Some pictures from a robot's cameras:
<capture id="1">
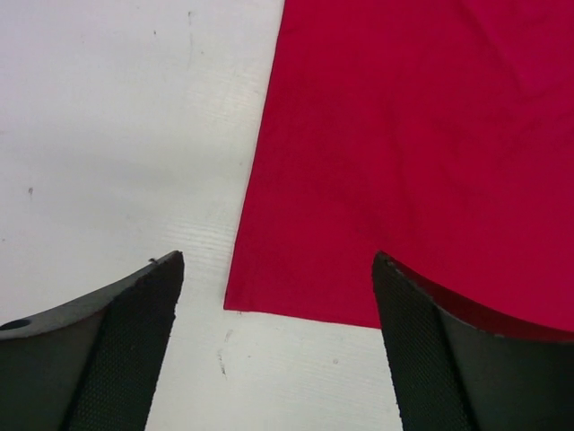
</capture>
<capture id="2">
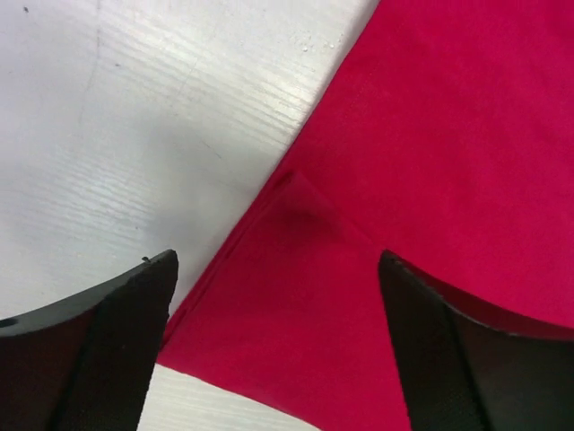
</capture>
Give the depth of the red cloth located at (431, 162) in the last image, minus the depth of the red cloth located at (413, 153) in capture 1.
-7.8 cm

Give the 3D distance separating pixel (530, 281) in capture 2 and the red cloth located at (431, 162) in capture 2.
11.6 cm

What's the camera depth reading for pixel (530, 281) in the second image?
23.1 cm

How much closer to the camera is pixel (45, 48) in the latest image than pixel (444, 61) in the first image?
11.5 cm

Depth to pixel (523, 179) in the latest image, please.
20.9 cm

